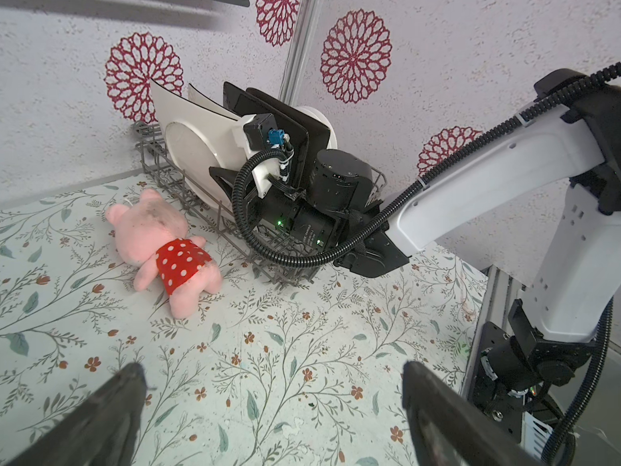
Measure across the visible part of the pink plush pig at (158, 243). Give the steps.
Actual size ≈ 18.0 cm
Opposite edges: (138, 202), (193, 311)
Size in the image = √((193 − 138)² + (311 − 202)²) = 122 px
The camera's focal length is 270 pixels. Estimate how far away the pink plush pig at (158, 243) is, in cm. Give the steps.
Distance = focal length × actual size ÷ size in the image = 270 × 18.0 ÷ 122 = 39.8 cm
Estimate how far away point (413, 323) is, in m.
0.497
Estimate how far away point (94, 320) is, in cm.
36.6
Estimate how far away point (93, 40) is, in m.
0.467
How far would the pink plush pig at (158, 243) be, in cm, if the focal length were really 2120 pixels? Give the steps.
Distance = focal length × actual size ÷ size in the image = 2120 × 18.0 ÷ 122 = 312.8 cm
